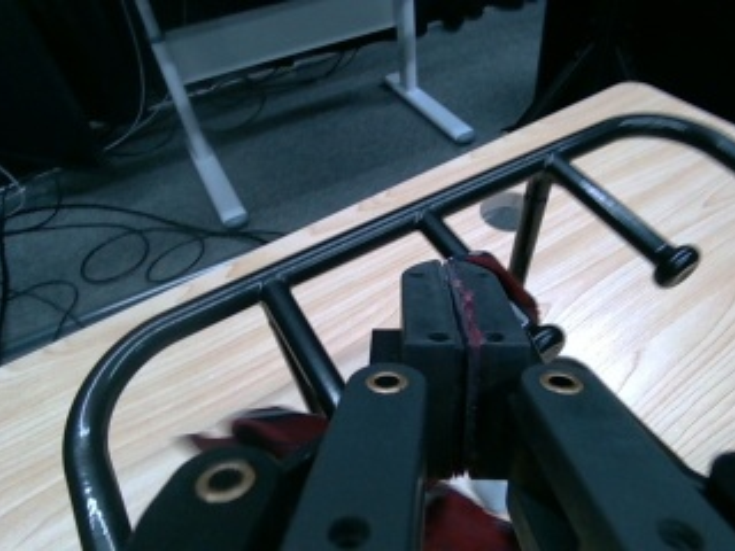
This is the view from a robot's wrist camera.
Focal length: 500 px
The distance from the camera to the surface at (159, 125) comes out to 181 cm.
Measured from the camera, the surface at (586, 423) is 6 cm away.
Between the surface at (345, 216) and the surface at (150, 331), the one that lies farther from the camera is the surface at (345, 216).
Of the surface at (175, 297) and the surface at (311, 345), the camera is closer to the surface at (311, 345).
